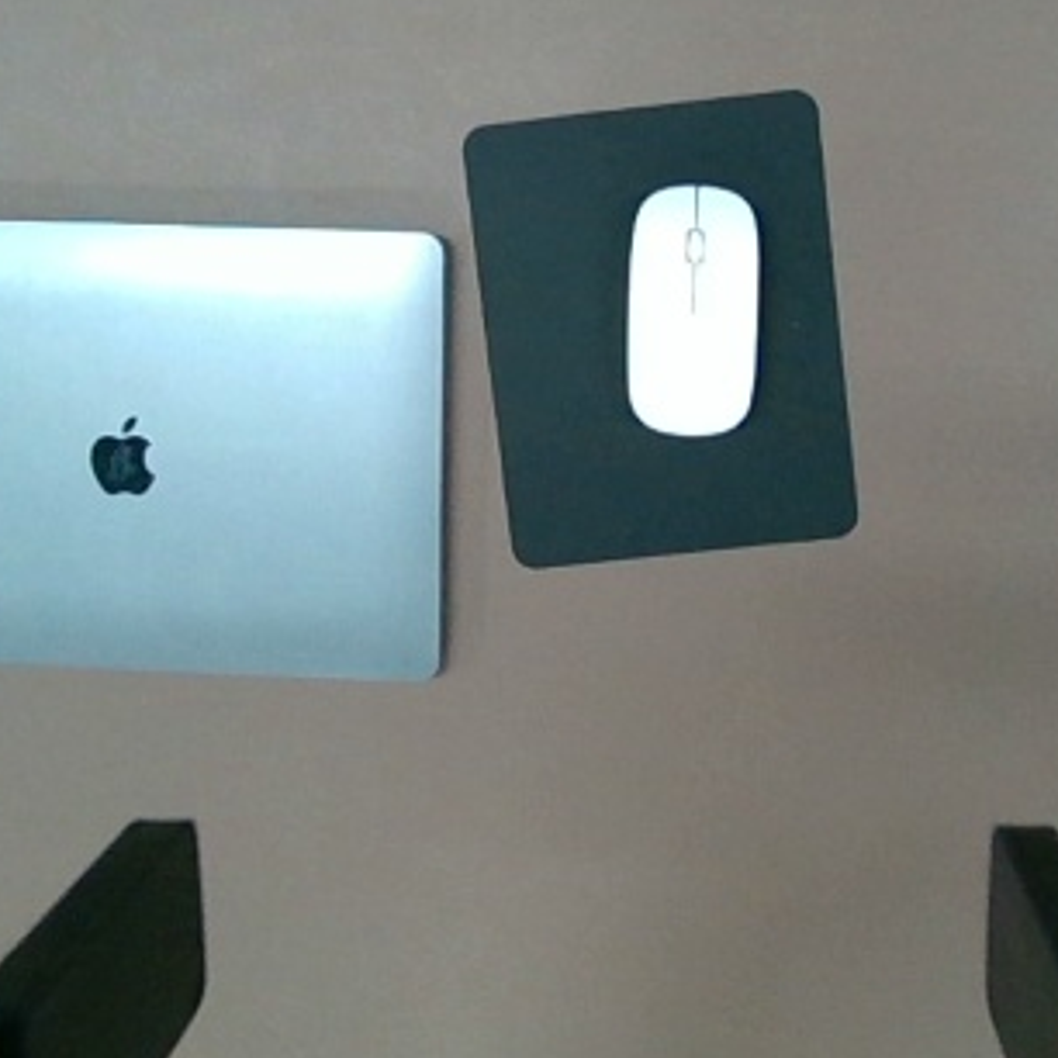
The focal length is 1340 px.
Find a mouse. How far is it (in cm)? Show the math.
Location: (693, 236)
Opposite edges: (693, 184), (693, 437)
Span in the image = 437 − 184 = 253 px
True span ≈ 11.4 cm
Distance = focal length × true span / span in the image = 1340 × 11.4 / 253 = 60.4 cm
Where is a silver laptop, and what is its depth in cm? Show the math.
Location: (108, 444)
Opposite edges: (113, 666), (125, 227)
Span in the image = √((125 − 113)² + (666 − 227)²) = 439 px
True span ≈ 21.0 cm
Distance = focal length × true span / span in the image = 1340 × 21.0 / 439 = 64.1 cm
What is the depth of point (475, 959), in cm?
65.8
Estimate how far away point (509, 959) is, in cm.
65.8
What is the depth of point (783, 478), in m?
0.631
